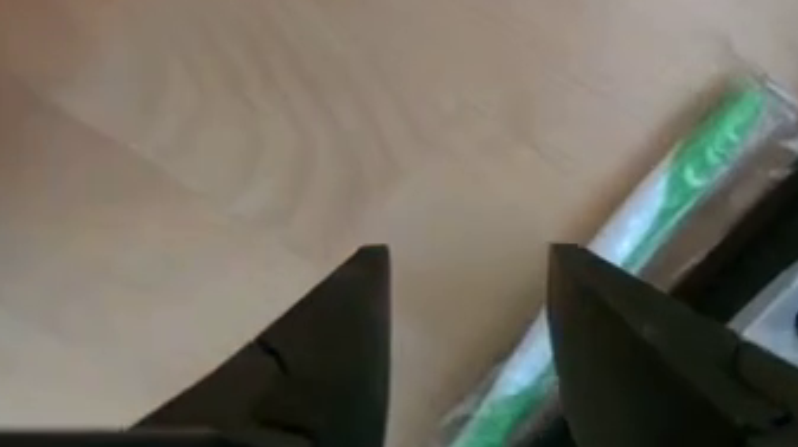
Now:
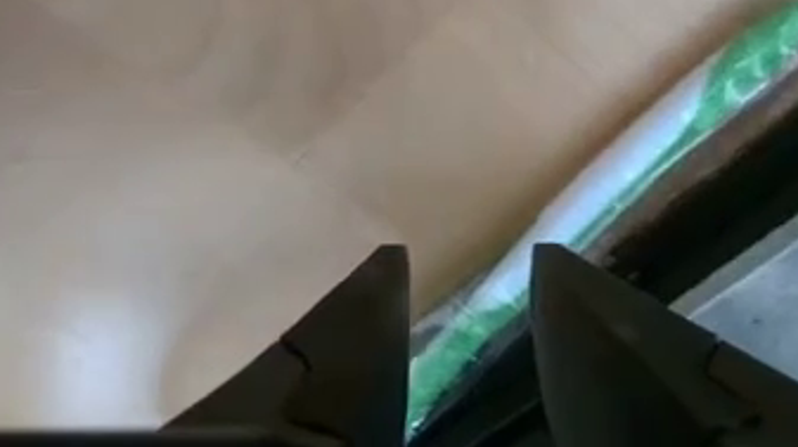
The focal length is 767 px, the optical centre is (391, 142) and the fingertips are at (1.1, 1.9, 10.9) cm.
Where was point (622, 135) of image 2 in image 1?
[608, 224]
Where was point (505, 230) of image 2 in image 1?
[516, 318]
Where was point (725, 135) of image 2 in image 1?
[698, 218]
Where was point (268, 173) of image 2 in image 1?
[300, 274]
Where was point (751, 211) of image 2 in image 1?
[732, 284]
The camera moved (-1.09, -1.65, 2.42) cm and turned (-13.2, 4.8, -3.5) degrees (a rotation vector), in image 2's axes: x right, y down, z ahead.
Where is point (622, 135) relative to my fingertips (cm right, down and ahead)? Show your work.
In image 1: (608, 224)
Lens distortion: small
With the camera's turn undone = (608, 224) rotated by (13.2, -4.8, 3.5) degrees = (540, 58)
Shift in x = 540 − 622 = -82 px
Pixels from centre = 540 − 391 = 149 px
Depth = (focal length × move right − pixels from centre × move ahead) ÷ shift = (767 × (-1.09) − 149 × 2.42) ÷ (-82) = (-836.03 − 360.58) ÷ (-82) = -1196.61 ÷ (-82) = 14.6 cm
Right of the camera = (x − centre x) × depth ÷ focal length = (622 − 391) × 14.6 ÷ 767 = 4.4 cm
Down from the camera = (y − centre y) × depth ÷ focal length = (135 − 142) × 14.6 ÷ 767 = -0.1 cm
From the fingertips = (right, down, depth) − fingertips = (4.4, -0.1, 14.6) − (1.1, 1.9, 10.9) = (3.3, -2.0, 3.7) cm
Between the fingers? no
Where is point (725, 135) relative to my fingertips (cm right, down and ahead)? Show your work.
In image 1: (698, 218)
Lens distortion: small
With the camera's turn undone = (698, 218) rotated by (13.2, -4.8, 3.5) degrees = (626, 57)
Shift in x = 626 − 725 = -99 px
Pixels from centre = 626 − 391 = 235 px
Depth = (focal length × move right − pixels from centre × move ahead) ÷ shift = (767 × (-1.09) − 235 × 2.42) ÷ (-99) = (-836.03 − 568.7) ÷ (-99) = -1404.73 ÷ (-99) = 14.2 cm
Right of the camera = (x − centre x) × depth ÷ focal length = (725 − 391) × 14.2 ÷ 767 = 6.2 cm
Down from the camera = (y − centre y) × depth ÷ focal length = (135 − 142) × 14.2 ÷ 767 = -0.1 cm
From the fingertips = (right, down, depth) − fingertips = (6.2, -0.1, 14.2) − (1.1, 1.9, 10.9) = (5.1, -2.0, 3.3) cm
Between the fingers? no
